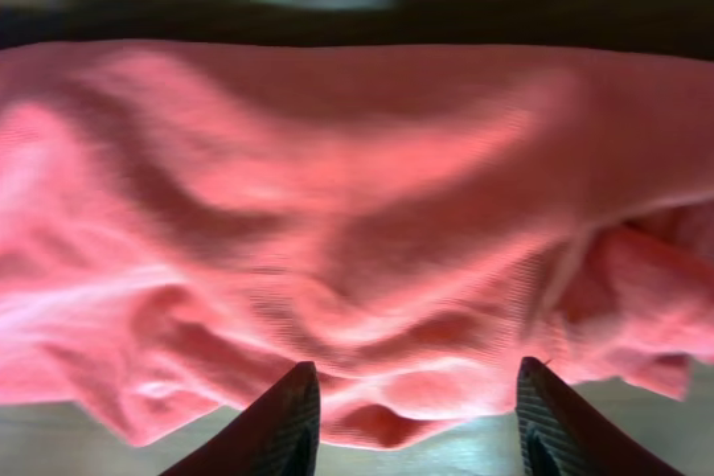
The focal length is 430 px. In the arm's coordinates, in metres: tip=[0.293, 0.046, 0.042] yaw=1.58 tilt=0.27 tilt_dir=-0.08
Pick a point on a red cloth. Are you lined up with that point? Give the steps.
Red cloth: at (344, 206)
Going straight down, the gripper lands at: (417, 318)
Offset right in the picture ~ -0.017 m
Offset up in the picture ~ 0.027 m
Picture right, in the arm's axes = (cos(yaw), sin(yaw)) = (cos(1.58), sin(1.58)) = (-0.009, 1.000)
Picture up, in the arm's axes = (-sin(yaw), cos(yaw)) = (-1.000, -0.009)
Move = offset right * picture right + offset up * picture up = -0.017 * (-0.009, 1.000) + 0.027 * (-1.000, -0.009) = (-0.027, -0.017) m
Goal = tip + move = (0.293, 0.046) + (-0.027, -0.017) = (0.266, 0.029) m
Length of the move = sqrt((-0.027)**2 + (-0.017)**2) = 0.032 m
Lined up (within 0.02 m)? 0.032 >= 0.02, so no
